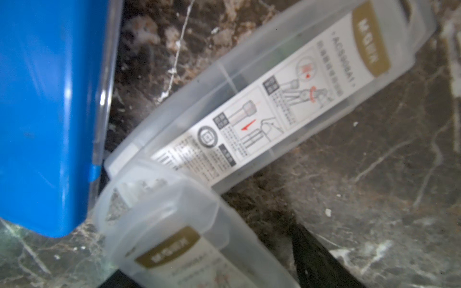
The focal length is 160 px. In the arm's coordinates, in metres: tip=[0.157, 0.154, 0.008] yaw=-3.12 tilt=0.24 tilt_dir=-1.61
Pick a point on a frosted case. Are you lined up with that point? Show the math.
Frosted case: pixel (274, 99)
Spot straight below the gripper: (230, 231)
Error right in the image ≈ 0.017 m
Error up in the image ≈ 0.072 m
Image right, in the arm's axes = (cos(yaw), sin(yaw)) = (cos(-3.12), sin(-3.12)) = (-1.000, -0.022)
Image up, in the arm's axes = (-sin(yaw), cos(yaw)) = (0.022, -1.000)
Move = error right · image right + error up · image up = 0.017 · (-1.000, -0.022) + 0.072 · (0.022, -1.000) = (-0.015, -0.072) m
New position = tip + move = (0.157, 0.154) + (-0.015, -0.072) = (0.142, 0.082) m
Distance to move = √((-0.015)² + (-0.072)²) = 0.074 m
Lined up (within 0.02 m)? 0.074 ≥ 0.02, so no
